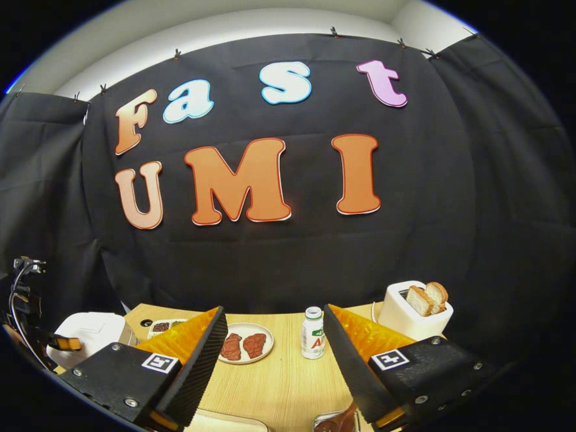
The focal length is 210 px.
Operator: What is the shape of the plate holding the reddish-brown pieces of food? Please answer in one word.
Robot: Round
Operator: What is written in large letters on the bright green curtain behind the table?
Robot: The curtain is black; it reads "Fast UMI".
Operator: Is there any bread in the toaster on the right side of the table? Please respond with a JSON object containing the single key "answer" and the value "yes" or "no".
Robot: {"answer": "yes"}
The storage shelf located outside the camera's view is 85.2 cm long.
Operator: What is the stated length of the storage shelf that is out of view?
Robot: It is 85.2 cm.
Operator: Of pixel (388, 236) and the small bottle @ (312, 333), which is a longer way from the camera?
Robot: pixel (388, 236)
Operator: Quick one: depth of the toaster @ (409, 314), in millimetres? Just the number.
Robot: 368
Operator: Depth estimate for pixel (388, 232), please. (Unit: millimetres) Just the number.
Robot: 678
